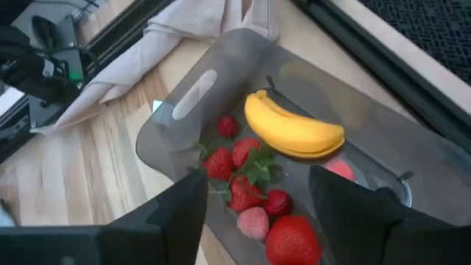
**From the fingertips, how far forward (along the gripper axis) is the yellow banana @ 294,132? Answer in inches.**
4

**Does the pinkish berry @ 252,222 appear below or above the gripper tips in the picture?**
below

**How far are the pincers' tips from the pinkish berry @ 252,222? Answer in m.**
0.10

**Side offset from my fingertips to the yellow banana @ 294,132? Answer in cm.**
right: 4

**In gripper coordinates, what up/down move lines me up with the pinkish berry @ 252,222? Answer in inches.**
down: 3

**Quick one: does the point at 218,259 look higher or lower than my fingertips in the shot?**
lower

